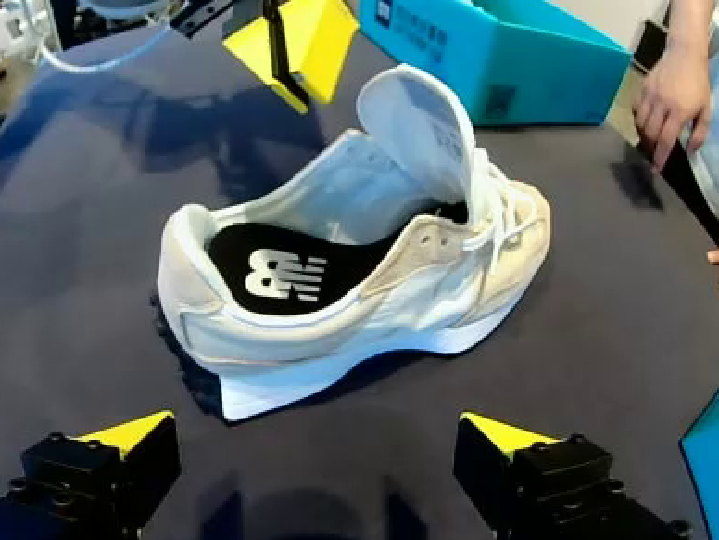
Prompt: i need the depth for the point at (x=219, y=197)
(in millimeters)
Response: 325 mm

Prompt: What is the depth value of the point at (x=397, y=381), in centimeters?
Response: 24.4 cm

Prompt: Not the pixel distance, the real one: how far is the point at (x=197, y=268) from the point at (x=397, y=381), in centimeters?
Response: 15.0 cm

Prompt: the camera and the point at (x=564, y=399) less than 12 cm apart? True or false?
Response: false

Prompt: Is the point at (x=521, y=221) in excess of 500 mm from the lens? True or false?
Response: false

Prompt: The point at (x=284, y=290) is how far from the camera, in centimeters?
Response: 19.9 cm

